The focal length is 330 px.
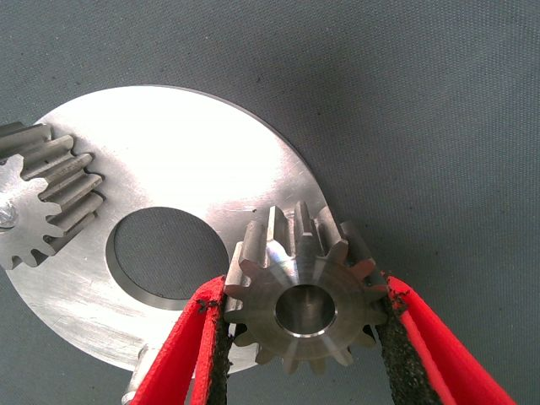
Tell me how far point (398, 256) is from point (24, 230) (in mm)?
136

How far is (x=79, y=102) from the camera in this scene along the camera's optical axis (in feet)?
0.348

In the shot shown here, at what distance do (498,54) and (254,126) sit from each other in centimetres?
8.6

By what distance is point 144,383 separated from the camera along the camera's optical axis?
0.196 feet

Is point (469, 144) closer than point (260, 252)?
No

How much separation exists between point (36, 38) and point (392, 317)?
138 mm

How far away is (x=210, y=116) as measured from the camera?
108mm

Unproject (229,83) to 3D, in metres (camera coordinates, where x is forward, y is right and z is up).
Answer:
(0.111, -0.014, 0.043)

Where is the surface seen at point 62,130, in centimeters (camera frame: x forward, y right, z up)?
(10.9, -7.1, 2.6)

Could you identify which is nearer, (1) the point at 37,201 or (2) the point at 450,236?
(1) the point at 37,201

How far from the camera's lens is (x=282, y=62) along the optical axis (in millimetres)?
109

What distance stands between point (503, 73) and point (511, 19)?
1.6 centimetres

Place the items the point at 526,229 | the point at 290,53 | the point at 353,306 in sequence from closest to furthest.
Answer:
the point at 353,306, the point at 290,53, the point at 526,229

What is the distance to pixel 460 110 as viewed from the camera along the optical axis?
4.54 inches

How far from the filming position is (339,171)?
124mm

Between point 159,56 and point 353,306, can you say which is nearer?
point 353,306

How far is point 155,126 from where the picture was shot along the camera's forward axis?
10.9 cm

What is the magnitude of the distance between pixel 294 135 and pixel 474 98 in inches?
2.56

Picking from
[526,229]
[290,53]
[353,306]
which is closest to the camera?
[353,306]

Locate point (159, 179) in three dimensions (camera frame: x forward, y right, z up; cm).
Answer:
(11.7, -4.1, 1.0)

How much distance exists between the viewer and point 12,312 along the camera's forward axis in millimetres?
150

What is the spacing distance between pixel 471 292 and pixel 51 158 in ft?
0.576

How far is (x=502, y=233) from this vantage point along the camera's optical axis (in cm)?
13.5
